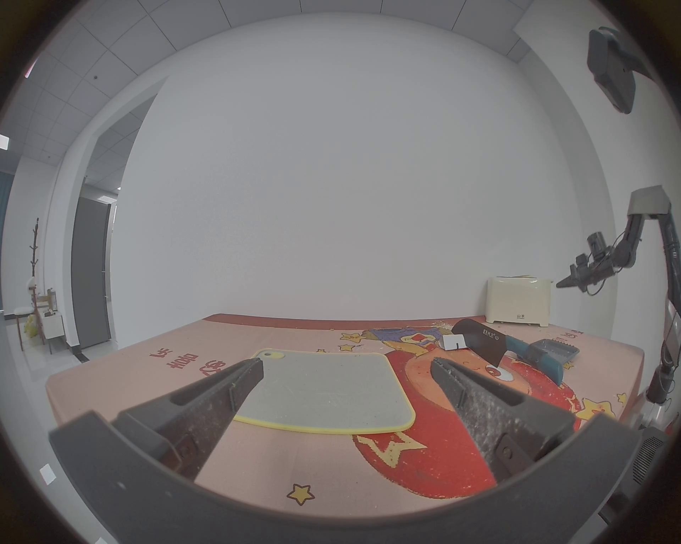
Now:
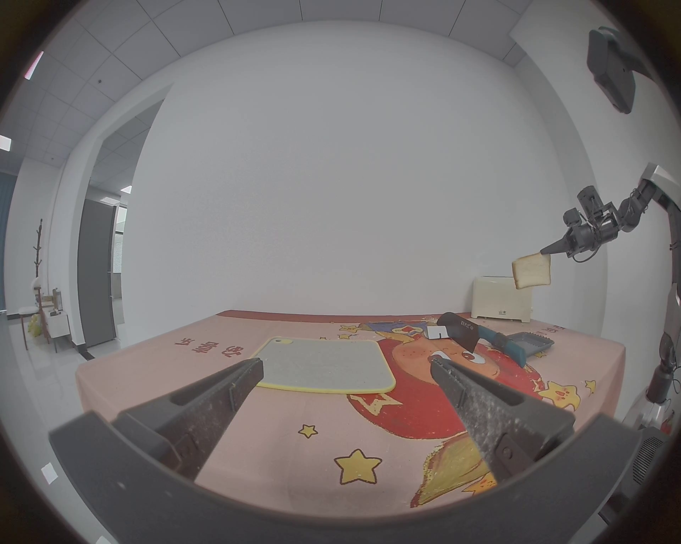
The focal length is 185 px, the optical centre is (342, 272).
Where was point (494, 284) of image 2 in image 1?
[510, 286]
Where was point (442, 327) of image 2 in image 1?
[459, 335]
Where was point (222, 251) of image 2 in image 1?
[211, 249]
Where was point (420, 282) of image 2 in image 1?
[429, 283]
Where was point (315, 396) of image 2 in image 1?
[310, 437]
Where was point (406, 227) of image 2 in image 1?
[414, 222]
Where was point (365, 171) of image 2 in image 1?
[368, 162]
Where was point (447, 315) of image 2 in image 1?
[465, 321]
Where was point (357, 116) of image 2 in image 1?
[359, 104]
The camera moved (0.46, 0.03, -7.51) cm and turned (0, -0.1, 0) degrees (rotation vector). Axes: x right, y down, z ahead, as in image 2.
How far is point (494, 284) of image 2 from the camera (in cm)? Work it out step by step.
Match in image 1: (510, 286)
Lens distortion: too large to triangulate
Estimated depth ≈ 55.7 cm
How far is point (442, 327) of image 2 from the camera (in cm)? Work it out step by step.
Match in image 1: (459, 335)
Lens distortion: too large to triangulate
Estimated depth ≈ 44.4 cm
